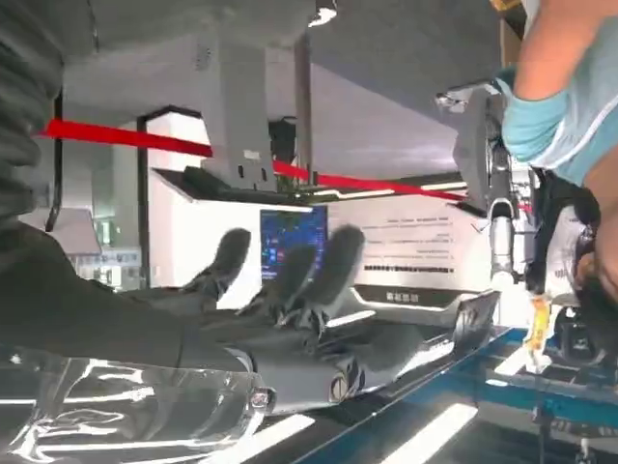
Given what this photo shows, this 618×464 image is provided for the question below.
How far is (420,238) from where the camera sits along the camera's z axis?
761.1 centimetres

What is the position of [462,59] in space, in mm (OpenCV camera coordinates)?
(998, -1123, 2696)

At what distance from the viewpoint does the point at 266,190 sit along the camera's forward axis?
1.456 meters

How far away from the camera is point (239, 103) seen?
142.9cm

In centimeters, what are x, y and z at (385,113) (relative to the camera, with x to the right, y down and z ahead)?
(70.4, -108.1, 380.9)

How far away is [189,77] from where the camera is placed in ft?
9.292

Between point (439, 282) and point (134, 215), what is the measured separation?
542.9 cm

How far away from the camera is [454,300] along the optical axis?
724.6 centimetres

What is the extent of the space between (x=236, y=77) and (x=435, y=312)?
6.793m

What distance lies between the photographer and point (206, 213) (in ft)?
12.042

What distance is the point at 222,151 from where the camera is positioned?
4.550ft

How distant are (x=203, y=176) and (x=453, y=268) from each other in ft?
21.569

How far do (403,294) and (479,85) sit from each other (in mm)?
5252

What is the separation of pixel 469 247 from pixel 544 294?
5.799 metres

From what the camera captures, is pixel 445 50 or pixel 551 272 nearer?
pixel 551 272

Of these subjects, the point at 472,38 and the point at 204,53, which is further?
the point at 472,38

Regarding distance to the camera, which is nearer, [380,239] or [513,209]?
[513,209]

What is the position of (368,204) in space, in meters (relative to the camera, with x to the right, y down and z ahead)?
(1.176, -0.541, 8.232)

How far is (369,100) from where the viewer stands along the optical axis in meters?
3.441

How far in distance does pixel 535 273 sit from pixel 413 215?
6155 mm

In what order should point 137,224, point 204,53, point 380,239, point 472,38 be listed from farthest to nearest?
point 380,239
point 137,224
point 472,38
point 204,53

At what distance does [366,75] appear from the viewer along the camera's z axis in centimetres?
292.4

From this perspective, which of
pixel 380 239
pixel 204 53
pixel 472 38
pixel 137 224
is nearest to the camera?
pixel 204 53
